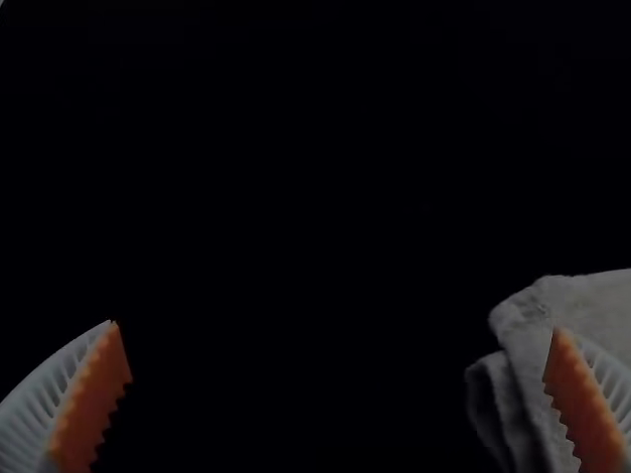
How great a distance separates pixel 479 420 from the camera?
0.625 feet

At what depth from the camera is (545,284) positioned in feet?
0.711

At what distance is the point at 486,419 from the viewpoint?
0.189m

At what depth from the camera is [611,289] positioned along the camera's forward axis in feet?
0.694

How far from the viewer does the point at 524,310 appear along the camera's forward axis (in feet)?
0.695

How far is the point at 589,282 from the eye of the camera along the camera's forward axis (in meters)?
0.214

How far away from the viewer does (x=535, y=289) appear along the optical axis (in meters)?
0.216
